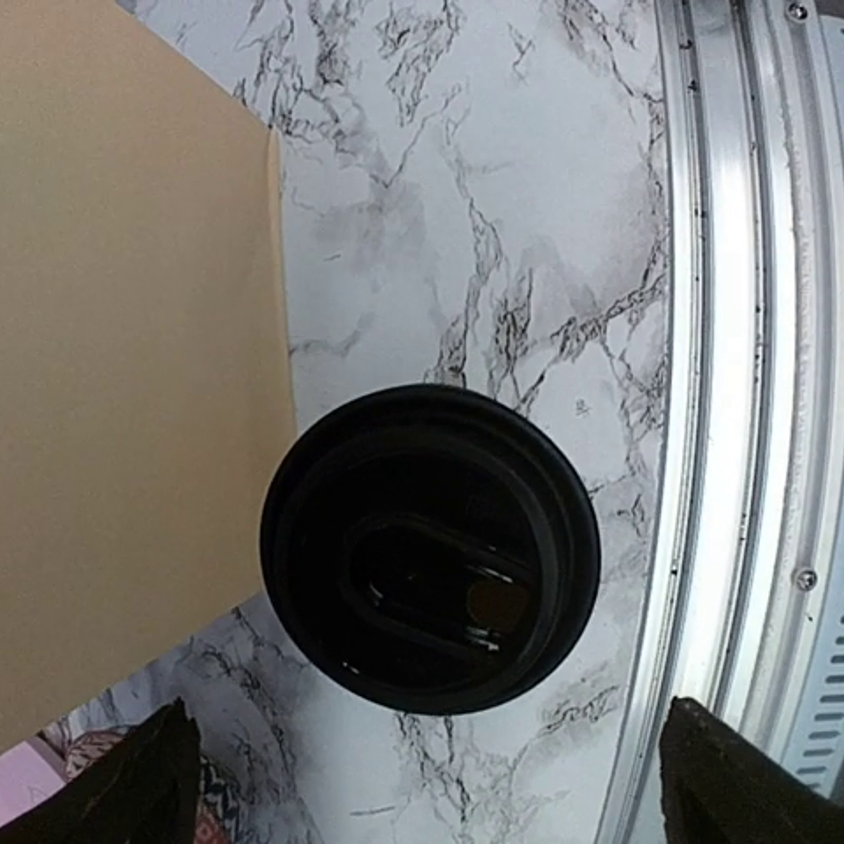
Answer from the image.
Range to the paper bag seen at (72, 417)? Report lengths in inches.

around 5.4 inches

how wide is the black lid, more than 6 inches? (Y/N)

N

